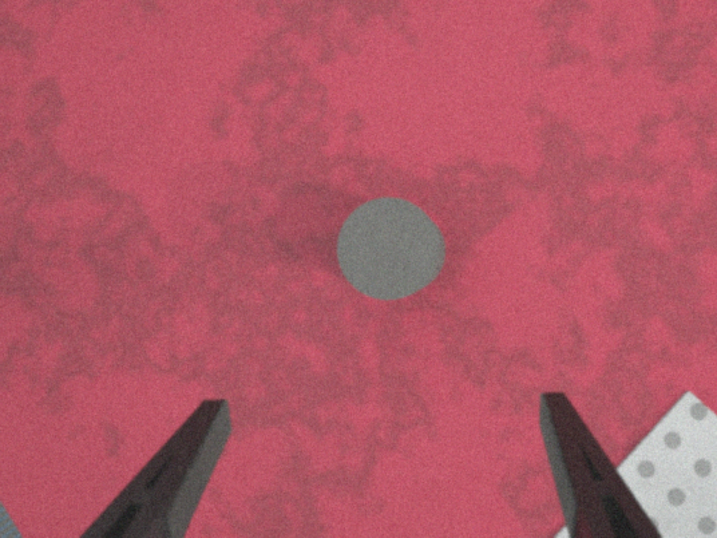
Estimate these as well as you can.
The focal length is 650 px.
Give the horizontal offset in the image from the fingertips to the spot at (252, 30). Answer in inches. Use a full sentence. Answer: Relative to the jaws, the side-to-side position of the spot at (252, 30) is 3.7 inches left.
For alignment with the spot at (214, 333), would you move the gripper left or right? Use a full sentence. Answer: For alignment with the spot at (214, 333), the direction of travel is left.
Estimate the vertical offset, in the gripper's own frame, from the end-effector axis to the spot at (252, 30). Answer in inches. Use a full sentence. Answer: From the hand camera's perspective, the spot at (252, 30) is offset from the gripper centerline by 2.5 inches up.
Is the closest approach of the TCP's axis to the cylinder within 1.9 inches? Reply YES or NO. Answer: YES
